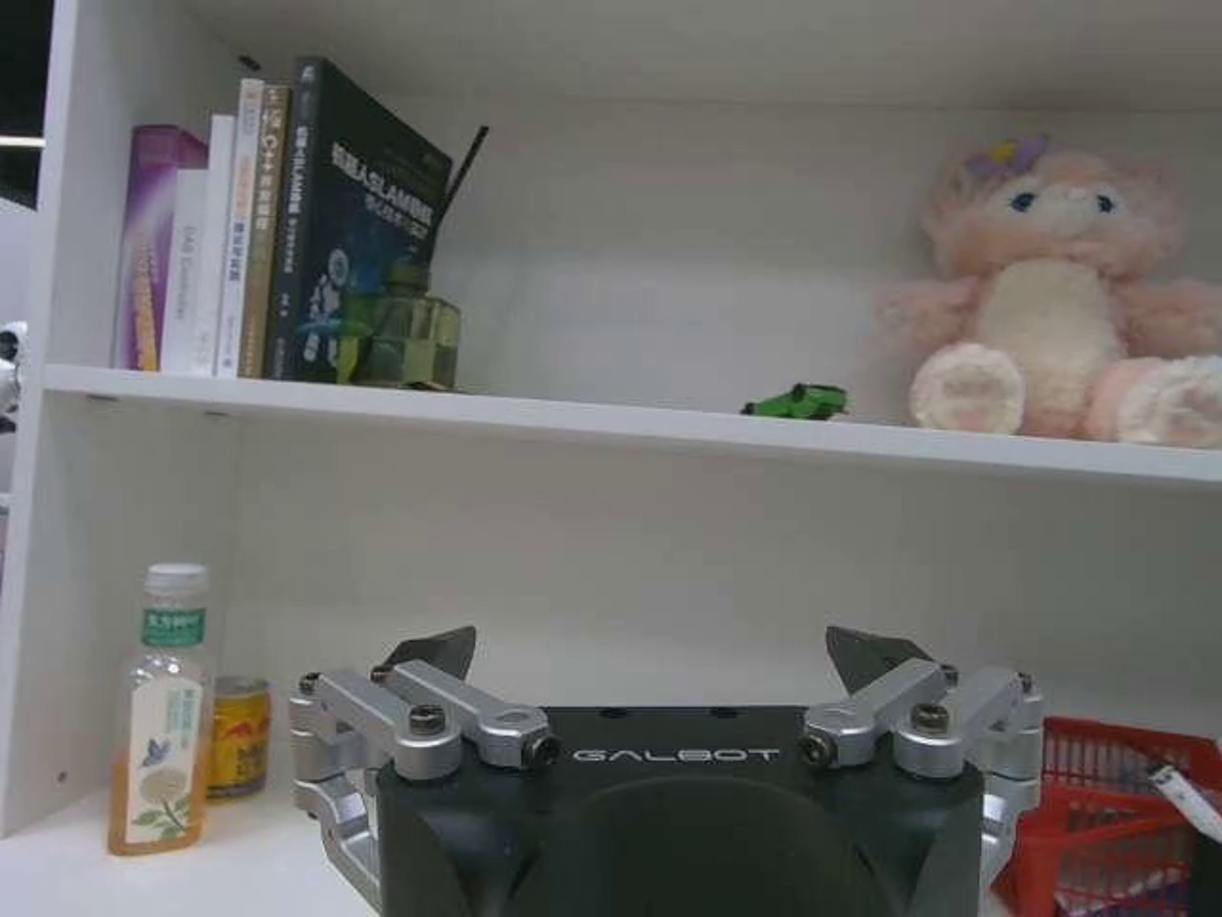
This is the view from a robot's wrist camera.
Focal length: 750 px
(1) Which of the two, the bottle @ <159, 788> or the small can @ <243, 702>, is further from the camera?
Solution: the small can
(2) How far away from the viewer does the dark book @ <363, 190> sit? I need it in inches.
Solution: 25.1in
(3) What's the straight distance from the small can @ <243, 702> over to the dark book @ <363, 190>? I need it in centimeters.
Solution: 44.5cm
